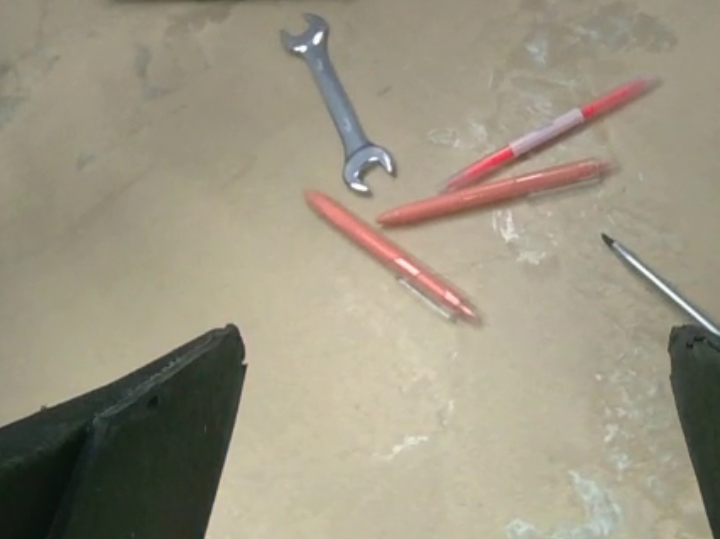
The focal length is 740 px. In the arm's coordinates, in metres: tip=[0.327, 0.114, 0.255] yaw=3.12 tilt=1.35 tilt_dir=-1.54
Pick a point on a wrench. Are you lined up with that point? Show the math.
Wrench: at (306, 43)
Spot straight below the gripper: (572, 490)
Error right in the picture ≈ -0.173 m
Error up in the picture ≈ 0.313 m
Picture right, in the arm's axes = (cos(yaw), sin(yaw)) = (cos(3.12), sin(3.12)) = (-1.000, 0.022)
Picture up, in the arm's axes = (-sin(yaw), cos(yaw)) = (-0.022, -1.000)
Move = error right × picture right + error up × picture up = -0.173 × (-1.000, 0.022) + 0.313 × (-0.022, -1.000) = (0.166, -0.317) m
Goal = tip + move = (0.327, 0.114) + (0.166, -0.317) = (0.493, -0.203) m
Distance to move = √(0.166² + (-0.317)²) = 0.358 m
Lined up (within 0.02 m)? 0.358 ≥ 0.02, so no
